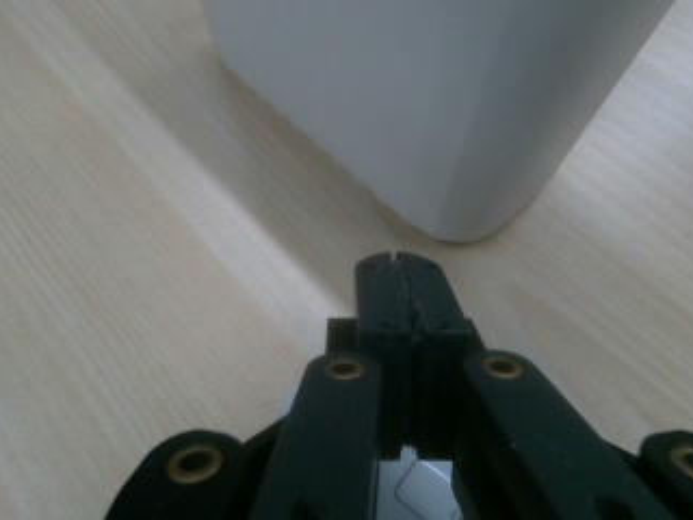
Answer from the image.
| the spot at pixel [126, 313] z-depth | 150 millimeters. |
| distance between the spot at pixel [126, 313] and the spot at pixel [681, 213] | 200 millimeters. |
| viewer distance to the spot at pixel [622, 477] | 50 millimeters. |
| which farther the spot at pixel [221, 365] or the spot at pixel [681, 213] | The spot at pixel [681, 213]. |
| the spot at pixel [644, 70] vs the spot at pixel [40, 185] nearer | The spot at pixel [40, 185]. |
| the spot at pixel [629, 37] depth value | 105 millimeters. |
| true distance the spot at pixel [40, 185] to the spot at pixel [629, 37] | 189 millimeters. |
